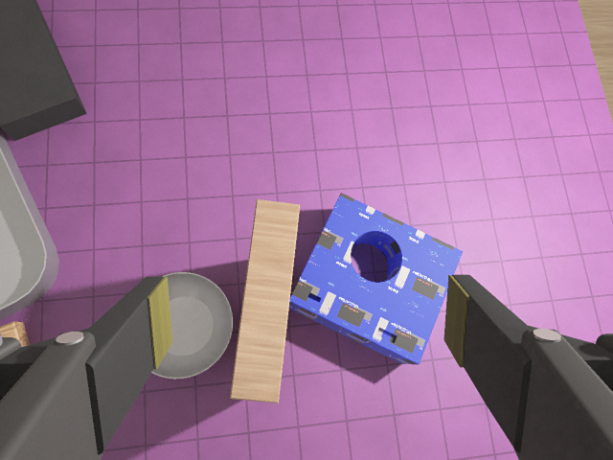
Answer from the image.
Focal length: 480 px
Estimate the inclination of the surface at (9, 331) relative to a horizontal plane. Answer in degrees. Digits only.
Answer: 1
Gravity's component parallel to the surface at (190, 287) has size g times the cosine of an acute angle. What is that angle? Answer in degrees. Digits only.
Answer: 49
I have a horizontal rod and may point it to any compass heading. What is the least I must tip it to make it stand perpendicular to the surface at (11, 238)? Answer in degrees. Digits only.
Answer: 90
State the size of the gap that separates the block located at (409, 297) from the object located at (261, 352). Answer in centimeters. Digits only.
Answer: 0.6
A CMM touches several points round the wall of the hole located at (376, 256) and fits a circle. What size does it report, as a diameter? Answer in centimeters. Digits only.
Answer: 5.0
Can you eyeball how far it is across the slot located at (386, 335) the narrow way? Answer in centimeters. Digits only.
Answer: 0.7
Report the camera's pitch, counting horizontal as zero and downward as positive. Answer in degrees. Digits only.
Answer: 74
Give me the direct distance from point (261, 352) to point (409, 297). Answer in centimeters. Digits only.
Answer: 20.3
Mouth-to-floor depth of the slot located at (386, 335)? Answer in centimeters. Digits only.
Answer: 0.5
